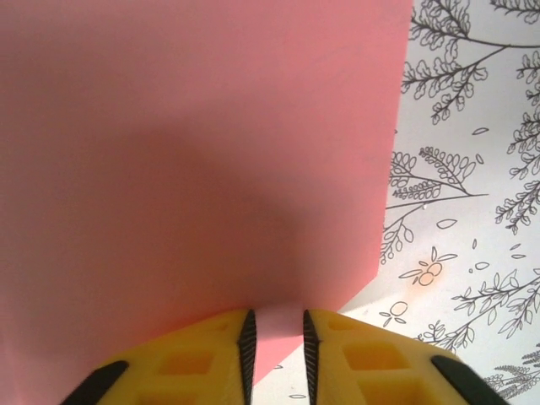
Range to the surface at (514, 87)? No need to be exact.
about 9cm
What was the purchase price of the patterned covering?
The photo cannot show that.
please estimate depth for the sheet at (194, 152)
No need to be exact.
about 7cm
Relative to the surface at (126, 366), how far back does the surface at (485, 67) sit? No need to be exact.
about 2cm
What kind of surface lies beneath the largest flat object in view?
A white surface with a plant pattern.
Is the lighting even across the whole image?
No, part of it is in shadow.
